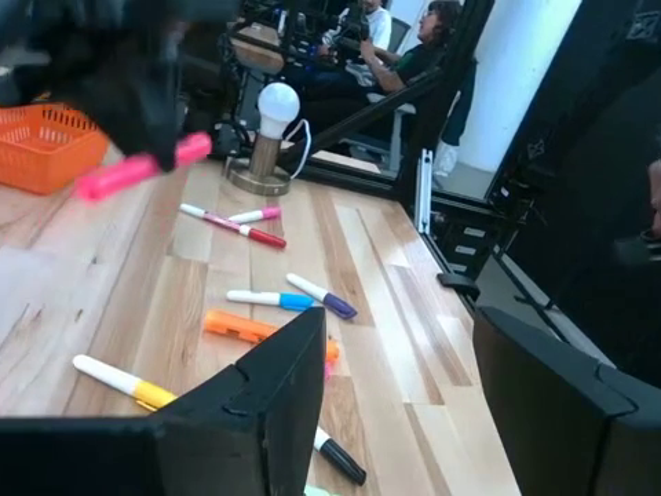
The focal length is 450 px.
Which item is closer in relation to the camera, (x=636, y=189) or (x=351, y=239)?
(x=351, y=239)

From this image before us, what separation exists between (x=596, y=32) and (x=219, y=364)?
9.716 feet

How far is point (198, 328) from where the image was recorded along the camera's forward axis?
39.8cm

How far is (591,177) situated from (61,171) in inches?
98.73

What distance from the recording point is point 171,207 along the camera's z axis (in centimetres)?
56.2

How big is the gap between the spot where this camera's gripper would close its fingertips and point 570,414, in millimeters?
48

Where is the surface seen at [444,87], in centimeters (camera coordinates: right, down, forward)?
(18.5, -26.0, 71.4)

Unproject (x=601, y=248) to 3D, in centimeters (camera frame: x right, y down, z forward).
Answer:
(141.5, 0.3, 222.6)

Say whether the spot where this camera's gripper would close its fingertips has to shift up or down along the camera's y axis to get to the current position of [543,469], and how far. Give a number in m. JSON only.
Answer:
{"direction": "down", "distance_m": 0.018}

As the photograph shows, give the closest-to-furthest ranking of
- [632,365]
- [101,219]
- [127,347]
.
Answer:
[127,347] < [101,219] < [632,365]

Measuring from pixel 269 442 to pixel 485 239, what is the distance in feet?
2.882

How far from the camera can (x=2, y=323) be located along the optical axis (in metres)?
0.345

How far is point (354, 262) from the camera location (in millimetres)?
579

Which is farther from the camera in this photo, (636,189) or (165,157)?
(636,189)

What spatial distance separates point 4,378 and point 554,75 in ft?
10.490

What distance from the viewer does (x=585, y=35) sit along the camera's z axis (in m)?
2.533

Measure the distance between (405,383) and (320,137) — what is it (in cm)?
46.0

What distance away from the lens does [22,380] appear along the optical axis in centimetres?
30.9

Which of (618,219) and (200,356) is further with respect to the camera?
(618,219)

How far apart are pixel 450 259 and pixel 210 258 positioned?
544 mm

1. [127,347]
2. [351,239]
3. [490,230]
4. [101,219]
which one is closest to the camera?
[127,347]

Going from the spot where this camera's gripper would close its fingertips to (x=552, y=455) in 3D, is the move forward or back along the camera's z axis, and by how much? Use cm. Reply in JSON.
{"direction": "back", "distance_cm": 3.8}

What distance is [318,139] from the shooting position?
0.741 metres

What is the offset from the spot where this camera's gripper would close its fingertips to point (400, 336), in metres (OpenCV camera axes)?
(0.056, 0.075, 0.364)

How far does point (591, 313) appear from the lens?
2.244 metres

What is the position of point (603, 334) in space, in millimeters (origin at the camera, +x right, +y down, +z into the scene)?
(1399, 441, 2170)

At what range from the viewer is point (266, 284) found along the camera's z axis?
0.484 meters
